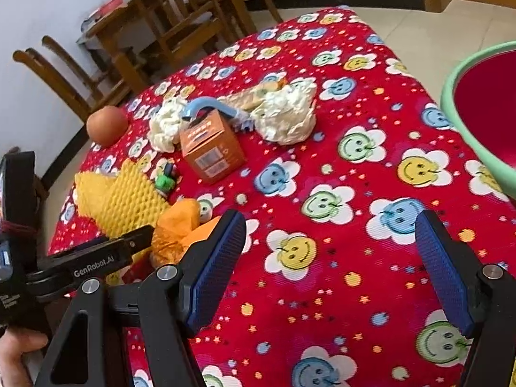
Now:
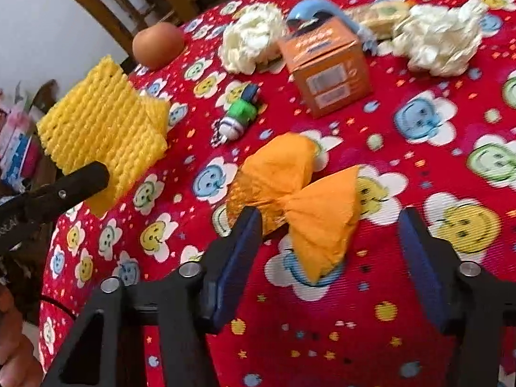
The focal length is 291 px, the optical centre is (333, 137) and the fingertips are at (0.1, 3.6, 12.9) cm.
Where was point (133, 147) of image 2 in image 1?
[94, 213]
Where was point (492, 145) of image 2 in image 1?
[321, 192]
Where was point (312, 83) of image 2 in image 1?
[199, 162]
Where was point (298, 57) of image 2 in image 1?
[188, 145]
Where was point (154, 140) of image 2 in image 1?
[109, 207]
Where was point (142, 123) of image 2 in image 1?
[100, 195]
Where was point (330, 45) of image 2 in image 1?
[207, 135]
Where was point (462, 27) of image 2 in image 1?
[292, 107]
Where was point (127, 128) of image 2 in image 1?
[88, 200]
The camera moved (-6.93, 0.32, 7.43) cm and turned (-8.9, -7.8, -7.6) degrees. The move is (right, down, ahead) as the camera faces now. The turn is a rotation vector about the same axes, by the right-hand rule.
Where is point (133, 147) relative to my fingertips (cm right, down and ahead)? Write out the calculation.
Same point in image 1: (94, 213)
Lens distortion: too large to triangulate
Depth by eye ≈ 15.7 cm
Right of the camera ≈ -13.0 cm
Down from the camera ≈ 0.6 cm
From the fingertips = (right, down, depth) − fingertips = (-13.0, 0.6, 15.7) − (0.1, 3.6, 12.9) = (-13.1, -3.0, 2.8) cm
Between the fingers? no
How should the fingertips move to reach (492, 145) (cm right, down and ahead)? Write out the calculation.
Same point in image 1: (321, 192)
Lens distortion: too large to triangulate
Depth by eye ≈ 14.1 cm
Right of the camera ≈ 8.6 cm
Down from the camera ≈ 0.4 cm
From the fingertips = (right, down, depth) − fingertips = (8.6, 0.4, 14.1) − (0.1, 3.6, 12.9) = (8.5, -3.2, 1.2) cm
Between the fingers? no
